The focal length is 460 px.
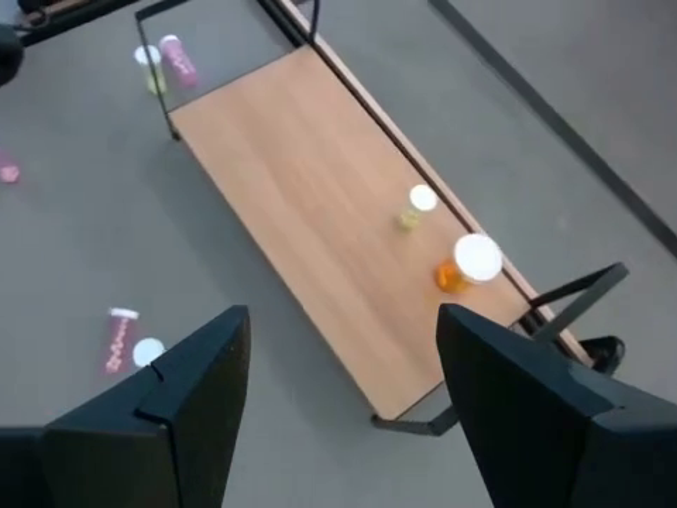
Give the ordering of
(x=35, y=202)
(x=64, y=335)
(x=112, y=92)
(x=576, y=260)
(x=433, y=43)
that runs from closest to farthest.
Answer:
(x=64, y=335)
(x=35, y=202)
(x=112, y=92)
(x=576, y=260)
(x=433, y=43)

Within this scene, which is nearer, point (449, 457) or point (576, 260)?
point (449, 457)

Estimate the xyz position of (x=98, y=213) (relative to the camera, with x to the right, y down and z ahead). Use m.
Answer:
(-0.270, -0.045, 0.499)

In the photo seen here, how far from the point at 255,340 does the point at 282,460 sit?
11.9 centimetres

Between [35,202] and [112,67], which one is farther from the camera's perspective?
[112,67]

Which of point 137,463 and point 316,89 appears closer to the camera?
point 137,463

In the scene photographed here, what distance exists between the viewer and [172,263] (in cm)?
49.2

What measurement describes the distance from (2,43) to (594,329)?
154.0 centimetres

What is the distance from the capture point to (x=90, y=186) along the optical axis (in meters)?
0.509

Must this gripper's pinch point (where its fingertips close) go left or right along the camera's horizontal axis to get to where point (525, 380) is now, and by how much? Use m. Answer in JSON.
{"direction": "right", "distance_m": 0.025}

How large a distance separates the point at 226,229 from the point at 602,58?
1.863 metres

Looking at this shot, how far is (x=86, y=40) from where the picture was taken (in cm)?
57.5

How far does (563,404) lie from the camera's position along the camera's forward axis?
2.57 inches

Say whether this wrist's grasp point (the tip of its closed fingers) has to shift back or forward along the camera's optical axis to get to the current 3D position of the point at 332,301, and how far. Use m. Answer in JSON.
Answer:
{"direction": "forward", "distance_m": 0.348}

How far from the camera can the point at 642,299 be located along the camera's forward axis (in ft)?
4.822

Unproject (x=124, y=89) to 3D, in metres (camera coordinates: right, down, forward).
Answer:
(-0.267, -0.205, 0.558)

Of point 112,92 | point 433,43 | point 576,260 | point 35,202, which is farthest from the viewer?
point 433,43

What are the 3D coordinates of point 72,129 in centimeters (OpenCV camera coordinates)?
(-31.8, -14.9, 53.0)

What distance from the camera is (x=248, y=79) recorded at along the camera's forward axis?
1.750 feet

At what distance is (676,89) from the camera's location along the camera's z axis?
5.877ft

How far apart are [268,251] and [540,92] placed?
5.232 ft

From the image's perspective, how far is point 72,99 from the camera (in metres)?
0.543

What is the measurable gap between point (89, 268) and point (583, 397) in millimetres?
510

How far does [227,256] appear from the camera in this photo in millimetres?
503

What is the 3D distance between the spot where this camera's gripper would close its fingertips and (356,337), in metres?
0.345

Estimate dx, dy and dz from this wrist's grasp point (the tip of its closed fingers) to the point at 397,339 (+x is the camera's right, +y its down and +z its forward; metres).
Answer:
(0.052, 0.065, 0.344)

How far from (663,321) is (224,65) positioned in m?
1.497
